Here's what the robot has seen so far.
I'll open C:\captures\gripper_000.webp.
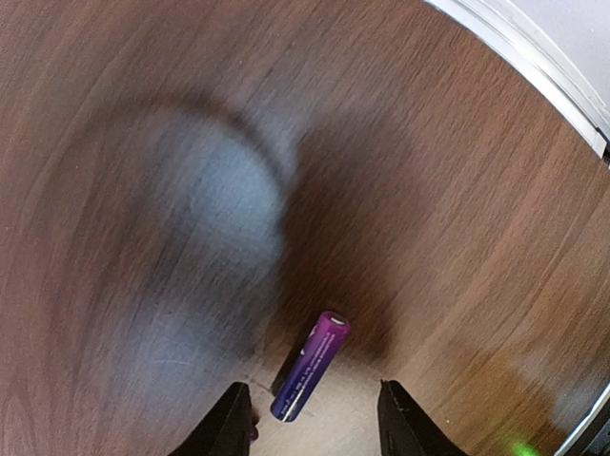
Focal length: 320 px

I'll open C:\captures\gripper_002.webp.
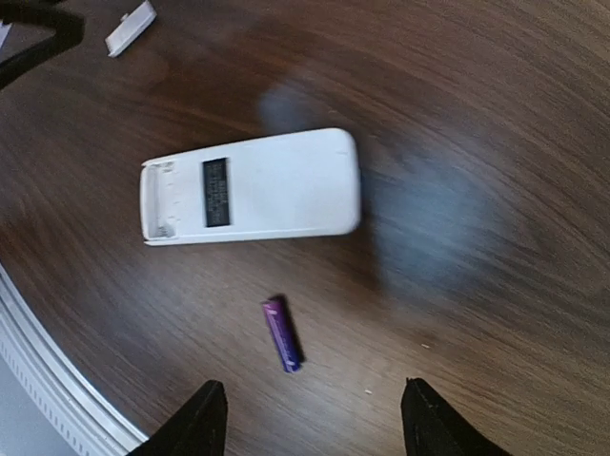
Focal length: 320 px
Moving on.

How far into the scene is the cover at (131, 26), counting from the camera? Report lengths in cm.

20.7 cm.

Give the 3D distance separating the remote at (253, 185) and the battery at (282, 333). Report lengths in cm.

8.2 cm.

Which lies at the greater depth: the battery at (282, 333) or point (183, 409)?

The battery at (282, 333).

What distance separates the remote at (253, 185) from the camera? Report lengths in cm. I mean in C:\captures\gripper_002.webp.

16.4 cm.

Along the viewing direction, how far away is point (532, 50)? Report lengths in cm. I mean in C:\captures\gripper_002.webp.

14.4 cm.

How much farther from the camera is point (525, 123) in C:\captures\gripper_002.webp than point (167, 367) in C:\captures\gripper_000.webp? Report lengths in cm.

4.1 cm.

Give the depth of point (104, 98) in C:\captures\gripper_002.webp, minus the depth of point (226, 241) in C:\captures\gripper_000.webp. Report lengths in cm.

11.7 cm.

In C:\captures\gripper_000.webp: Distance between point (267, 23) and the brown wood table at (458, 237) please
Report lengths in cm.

9.5 cm.

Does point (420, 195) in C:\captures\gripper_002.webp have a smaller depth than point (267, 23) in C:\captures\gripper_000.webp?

No.

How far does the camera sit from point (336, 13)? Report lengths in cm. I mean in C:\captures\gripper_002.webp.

17.2 cm.

